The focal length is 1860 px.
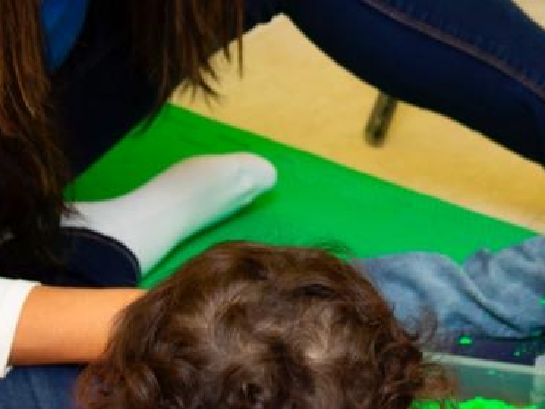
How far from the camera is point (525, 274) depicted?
6.11ft

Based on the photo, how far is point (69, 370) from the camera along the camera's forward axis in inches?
63.5

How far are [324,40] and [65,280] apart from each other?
0.37 m

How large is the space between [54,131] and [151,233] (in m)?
0.33

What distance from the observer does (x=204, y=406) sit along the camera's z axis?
1101 mm

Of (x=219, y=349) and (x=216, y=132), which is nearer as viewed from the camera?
(x=219, y=349)

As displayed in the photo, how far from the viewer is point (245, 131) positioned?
2.30 metres

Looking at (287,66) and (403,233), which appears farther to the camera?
(287,66)

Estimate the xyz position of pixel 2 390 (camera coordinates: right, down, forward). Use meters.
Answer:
(-0.23, 0.16, 1.59)

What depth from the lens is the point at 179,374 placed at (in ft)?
3.63

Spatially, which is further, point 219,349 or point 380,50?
point 380,50

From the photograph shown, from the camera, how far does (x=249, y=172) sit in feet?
6.80

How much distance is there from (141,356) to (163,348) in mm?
19

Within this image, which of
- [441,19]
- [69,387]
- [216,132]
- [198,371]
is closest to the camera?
[198,371]

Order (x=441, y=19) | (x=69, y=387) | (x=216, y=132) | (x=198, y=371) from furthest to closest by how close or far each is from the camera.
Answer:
(x=216, y=132), (x=441, y=19), (x=69, y=387), (x=198, y=371)

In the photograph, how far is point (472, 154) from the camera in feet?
7.61

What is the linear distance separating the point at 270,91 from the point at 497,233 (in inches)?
19.9

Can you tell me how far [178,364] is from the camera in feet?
3.63

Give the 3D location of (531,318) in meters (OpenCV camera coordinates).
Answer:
(0.26, 0.11, 1.85)

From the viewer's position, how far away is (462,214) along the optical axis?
2.09 m

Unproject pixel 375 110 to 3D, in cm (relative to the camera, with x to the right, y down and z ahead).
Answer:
(13, -12, 233)

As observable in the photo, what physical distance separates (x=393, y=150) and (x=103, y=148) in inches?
21.2

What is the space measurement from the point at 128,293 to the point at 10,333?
10 cm
